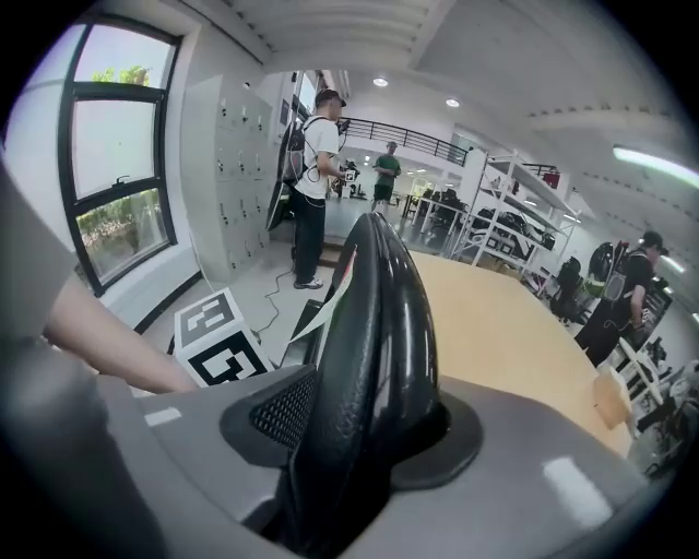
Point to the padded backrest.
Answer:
(376, 318)

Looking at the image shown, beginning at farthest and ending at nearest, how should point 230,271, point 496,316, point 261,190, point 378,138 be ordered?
point 378,138
point 261,190
point 230,271
point 496,316

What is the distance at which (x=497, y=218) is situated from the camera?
5.151 feet

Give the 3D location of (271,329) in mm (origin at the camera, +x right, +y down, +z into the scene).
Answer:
(-583, 344, 1143)

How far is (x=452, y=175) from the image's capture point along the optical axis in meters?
5.251

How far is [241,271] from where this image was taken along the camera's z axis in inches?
62.12

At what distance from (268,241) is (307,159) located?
4.412 feet

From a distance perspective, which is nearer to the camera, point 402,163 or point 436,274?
point 436,274

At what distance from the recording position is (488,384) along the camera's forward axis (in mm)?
219

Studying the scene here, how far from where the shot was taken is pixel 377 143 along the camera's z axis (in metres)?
5.221

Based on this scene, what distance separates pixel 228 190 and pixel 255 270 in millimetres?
872

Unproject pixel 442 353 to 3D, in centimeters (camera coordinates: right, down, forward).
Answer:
(17.8, 13.4, 27.8)

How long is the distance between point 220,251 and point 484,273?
1.932 metres

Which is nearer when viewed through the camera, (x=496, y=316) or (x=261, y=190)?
(x=496, y=316)

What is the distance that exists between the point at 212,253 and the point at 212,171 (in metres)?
0.722

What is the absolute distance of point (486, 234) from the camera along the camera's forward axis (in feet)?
5.523

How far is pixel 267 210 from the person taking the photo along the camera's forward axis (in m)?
1.848

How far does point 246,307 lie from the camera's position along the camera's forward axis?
1.259m
